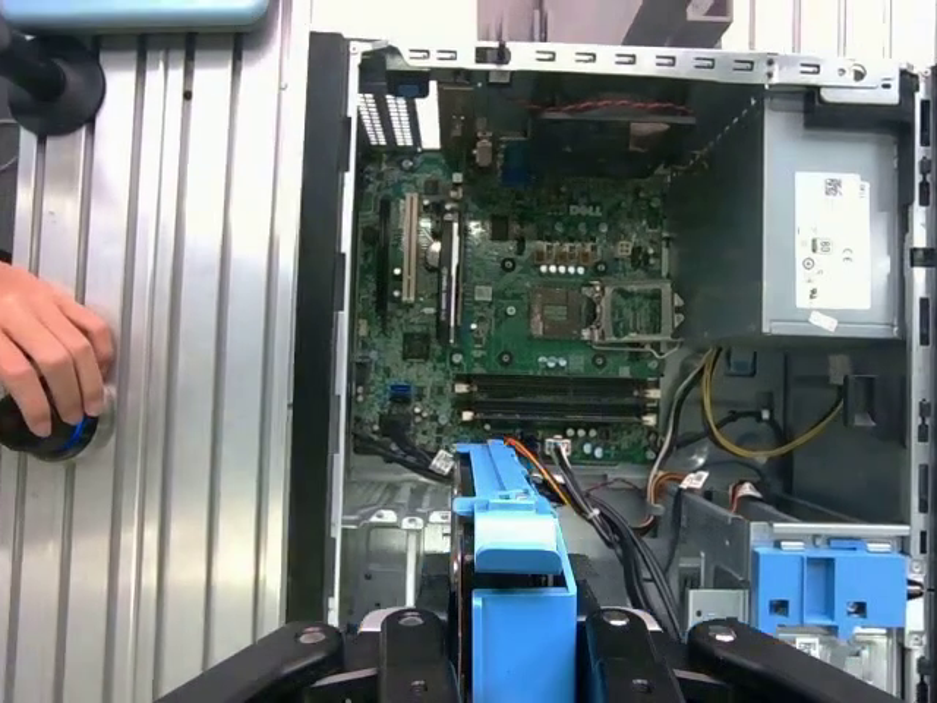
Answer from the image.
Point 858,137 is 150 mm above the tabletop.
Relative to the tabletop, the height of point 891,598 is 161 mm.
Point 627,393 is 17 mm above the tabletop.
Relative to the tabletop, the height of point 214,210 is 0 mm.
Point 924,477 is 158 mm above the tabletop.
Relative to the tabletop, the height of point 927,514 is 157 mm.
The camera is 476 mm above the tabletop.
